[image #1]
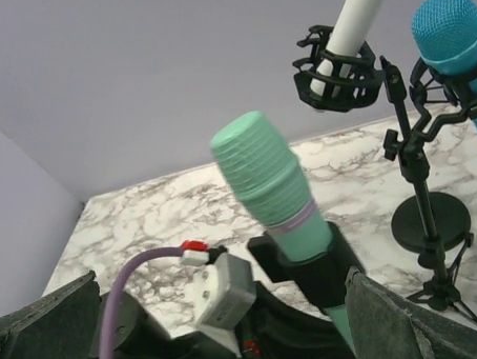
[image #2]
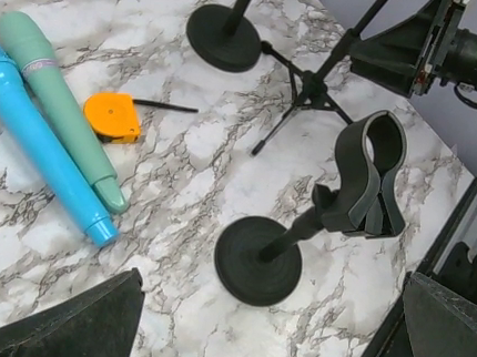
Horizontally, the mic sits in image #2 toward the left.
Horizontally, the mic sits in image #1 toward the right.
